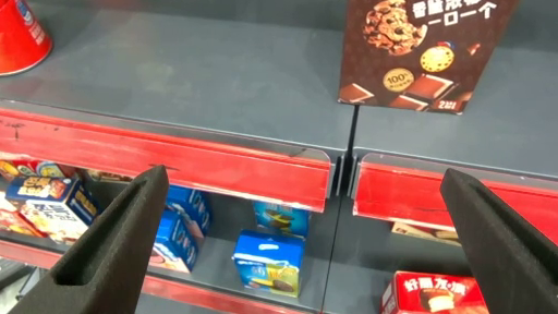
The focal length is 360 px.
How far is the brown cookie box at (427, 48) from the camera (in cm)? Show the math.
Physical span ≈ 9.0 cm
Endpoints: (343, 42), (491, 54)
Span in the image = √((491 − 343)² + (54 − 42)²) = 148 px
Distance = focal length × physical span / span in the image = 360 × 9.0 / 148 = 21.9 cm
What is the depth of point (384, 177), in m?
0.24
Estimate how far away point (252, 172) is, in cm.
26.6
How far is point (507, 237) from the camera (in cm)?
9.0
